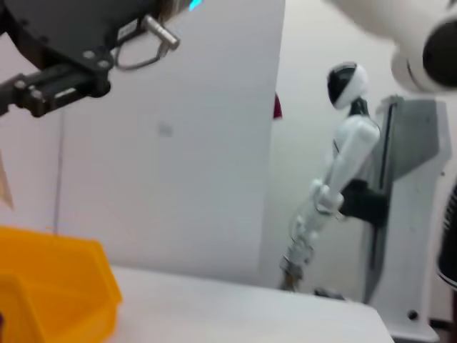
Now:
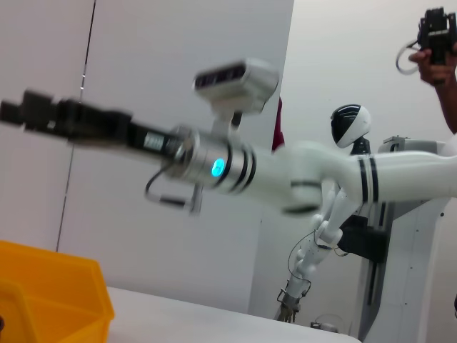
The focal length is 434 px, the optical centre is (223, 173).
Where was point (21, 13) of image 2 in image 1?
out of view
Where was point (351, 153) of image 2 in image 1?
[349, 114]
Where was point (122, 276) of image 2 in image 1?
[124, 254]
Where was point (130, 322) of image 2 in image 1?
[137, 303]
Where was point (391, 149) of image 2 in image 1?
[389, 111]
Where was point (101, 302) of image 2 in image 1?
[107, 286]
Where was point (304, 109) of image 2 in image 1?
[298, 73]
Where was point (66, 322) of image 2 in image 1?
[70, 309]
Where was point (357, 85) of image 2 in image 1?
[351, 45]
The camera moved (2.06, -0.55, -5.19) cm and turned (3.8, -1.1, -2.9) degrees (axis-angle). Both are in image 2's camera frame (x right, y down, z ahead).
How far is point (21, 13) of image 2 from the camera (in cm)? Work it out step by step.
Match in image 1: out of view, so can't triangulate
Depth ≈ 68.6 cm
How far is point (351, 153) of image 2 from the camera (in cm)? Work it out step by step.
Match in image 1: (349, 114)
Lens distortion: small
With the camera's turn undone = (349, 114) rotated by (-3.8, 1.1, 2.9) degrees = (359, 149)
Parallax in x = 359 - 351 = 8 px, too small to triangulate
Depth ≈ 208.7 cm
